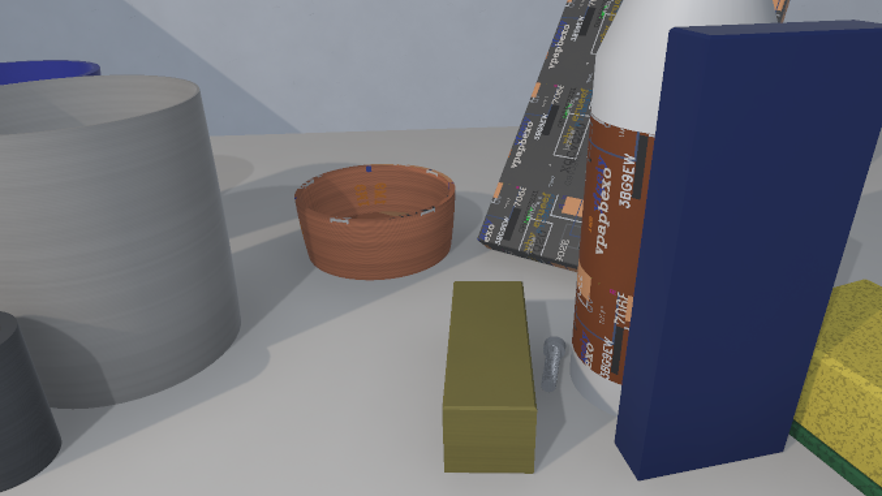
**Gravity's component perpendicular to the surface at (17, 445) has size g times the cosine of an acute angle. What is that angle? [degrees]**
89

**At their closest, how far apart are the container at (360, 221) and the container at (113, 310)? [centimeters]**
4

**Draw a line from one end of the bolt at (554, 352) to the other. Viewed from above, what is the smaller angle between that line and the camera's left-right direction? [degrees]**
76

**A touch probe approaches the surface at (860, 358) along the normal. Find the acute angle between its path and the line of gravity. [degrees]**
0

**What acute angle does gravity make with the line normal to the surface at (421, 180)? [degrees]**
87

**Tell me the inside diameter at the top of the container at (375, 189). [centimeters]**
8

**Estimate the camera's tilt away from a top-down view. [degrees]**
64

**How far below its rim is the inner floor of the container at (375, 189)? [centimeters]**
3

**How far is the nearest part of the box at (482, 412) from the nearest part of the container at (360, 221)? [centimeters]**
6

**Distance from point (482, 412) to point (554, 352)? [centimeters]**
7

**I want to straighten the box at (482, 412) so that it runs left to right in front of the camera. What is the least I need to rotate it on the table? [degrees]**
86

